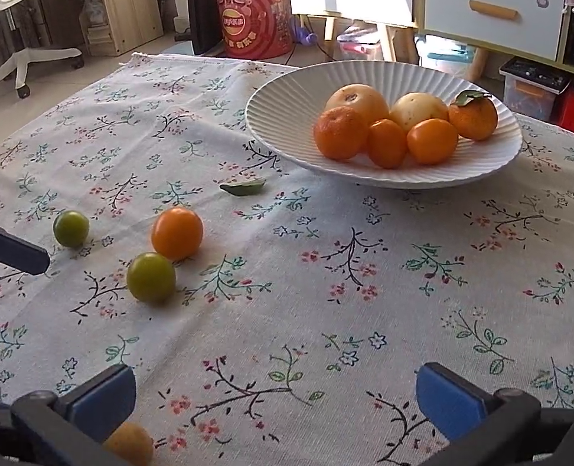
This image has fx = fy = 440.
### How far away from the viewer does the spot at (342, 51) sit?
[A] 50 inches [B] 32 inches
[A] 50 inches

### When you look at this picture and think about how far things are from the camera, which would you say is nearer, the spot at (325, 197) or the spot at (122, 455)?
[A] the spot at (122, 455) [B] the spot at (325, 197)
[A] the spot at (122, 455)

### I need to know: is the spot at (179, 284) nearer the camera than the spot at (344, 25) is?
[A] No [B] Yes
[B] Yes

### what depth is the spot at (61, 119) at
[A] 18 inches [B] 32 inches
[A] 18 inches

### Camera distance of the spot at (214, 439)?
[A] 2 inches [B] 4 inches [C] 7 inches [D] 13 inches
[C] 7 inches

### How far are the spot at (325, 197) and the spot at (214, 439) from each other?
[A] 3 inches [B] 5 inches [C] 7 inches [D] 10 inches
[C] 7 inches

